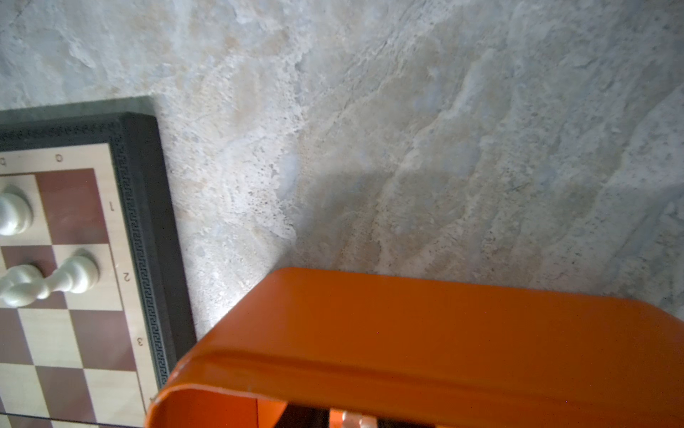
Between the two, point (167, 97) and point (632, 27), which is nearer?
point (632, 27)

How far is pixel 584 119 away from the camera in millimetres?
89

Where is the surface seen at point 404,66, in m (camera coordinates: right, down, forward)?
(0.021, -0.052, 0.093)

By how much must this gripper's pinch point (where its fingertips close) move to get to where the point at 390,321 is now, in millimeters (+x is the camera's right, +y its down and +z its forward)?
(14, -17, -17)

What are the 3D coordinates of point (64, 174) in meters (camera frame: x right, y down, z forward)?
(-0.126, -0.015, 0.106)

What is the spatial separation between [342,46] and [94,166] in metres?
0.115

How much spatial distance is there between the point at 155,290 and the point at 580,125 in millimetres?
187

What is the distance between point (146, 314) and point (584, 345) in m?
0.169

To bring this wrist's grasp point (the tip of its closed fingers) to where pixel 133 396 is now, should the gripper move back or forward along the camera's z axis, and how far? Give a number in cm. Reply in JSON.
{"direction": "forward", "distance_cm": 2.8}

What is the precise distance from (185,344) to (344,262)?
0.303 ft

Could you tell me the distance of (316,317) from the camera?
0.078m

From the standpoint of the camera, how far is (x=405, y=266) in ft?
0.353

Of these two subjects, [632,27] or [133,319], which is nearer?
[632,27]

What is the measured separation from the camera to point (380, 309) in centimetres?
8.4

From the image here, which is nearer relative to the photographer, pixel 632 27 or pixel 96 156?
pixel 632 27

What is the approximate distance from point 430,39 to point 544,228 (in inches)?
3.26

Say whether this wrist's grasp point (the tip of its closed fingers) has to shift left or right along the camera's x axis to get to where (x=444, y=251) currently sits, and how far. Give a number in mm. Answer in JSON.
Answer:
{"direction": "right", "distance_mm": 41}

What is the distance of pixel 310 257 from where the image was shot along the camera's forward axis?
4.44 inches

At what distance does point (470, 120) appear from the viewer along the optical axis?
94 mm

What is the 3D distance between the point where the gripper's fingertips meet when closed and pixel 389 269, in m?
0.035

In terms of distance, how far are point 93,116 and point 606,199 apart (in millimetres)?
208

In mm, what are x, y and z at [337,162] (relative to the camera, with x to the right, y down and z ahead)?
(-6, -19, 103)

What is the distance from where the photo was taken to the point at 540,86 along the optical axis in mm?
89

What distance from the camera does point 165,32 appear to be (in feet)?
0.338

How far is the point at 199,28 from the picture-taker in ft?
0.331
